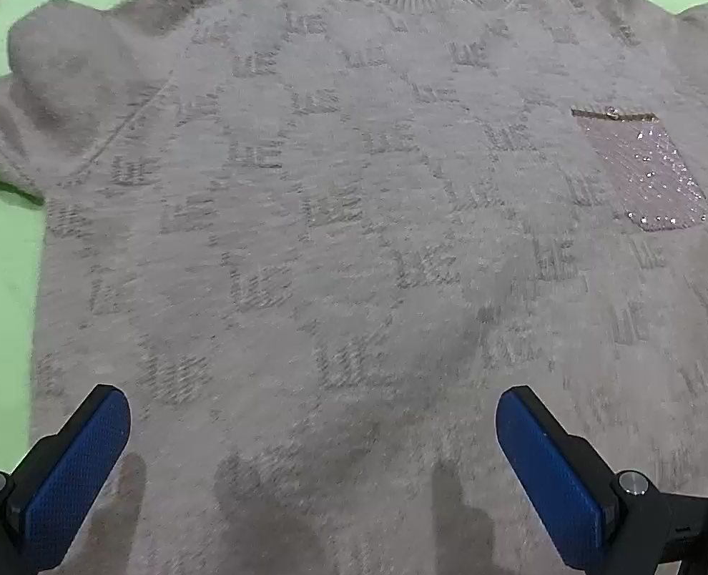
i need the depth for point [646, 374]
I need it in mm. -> Depth: 160 mm.
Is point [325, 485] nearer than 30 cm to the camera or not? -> Yes
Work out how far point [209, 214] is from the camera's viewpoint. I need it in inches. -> 7.4 in, roughly.
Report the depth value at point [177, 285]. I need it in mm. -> Somewhere near 172 mm.
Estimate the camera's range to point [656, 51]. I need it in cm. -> Point [656, 51] sits about 24.7 cm away.
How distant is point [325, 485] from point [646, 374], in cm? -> Best guess: 14.1 cm.
